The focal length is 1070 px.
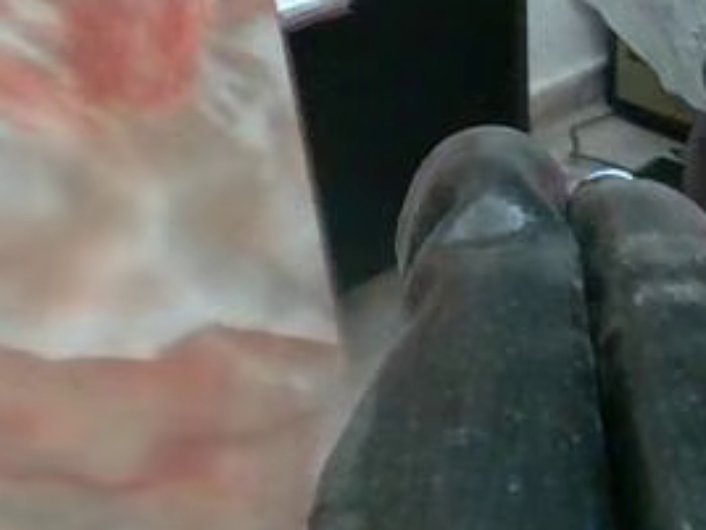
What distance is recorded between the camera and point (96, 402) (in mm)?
272

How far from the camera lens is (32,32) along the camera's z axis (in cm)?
23.3

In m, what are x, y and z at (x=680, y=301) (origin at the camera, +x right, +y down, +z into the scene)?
(0.021, 0.002, 0.067)

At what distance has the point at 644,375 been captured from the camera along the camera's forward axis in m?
0.062

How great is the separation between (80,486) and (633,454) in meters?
0.238

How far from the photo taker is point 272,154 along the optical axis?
0.281 m

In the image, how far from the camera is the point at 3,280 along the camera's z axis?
0.246m

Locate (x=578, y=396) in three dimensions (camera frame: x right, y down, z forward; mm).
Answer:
(13, 8, 62)

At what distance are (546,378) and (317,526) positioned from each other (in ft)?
0.052

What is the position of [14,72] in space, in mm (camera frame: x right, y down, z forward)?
(-70, -40, 233)

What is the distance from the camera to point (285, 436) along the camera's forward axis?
31.7 cm

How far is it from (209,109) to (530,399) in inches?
8.46

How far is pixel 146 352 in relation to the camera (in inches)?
10.89

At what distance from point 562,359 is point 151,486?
0.243 metres

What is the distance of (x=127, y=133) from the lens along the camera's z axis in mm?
254

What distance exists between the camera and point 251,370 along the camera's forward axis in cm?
30.1
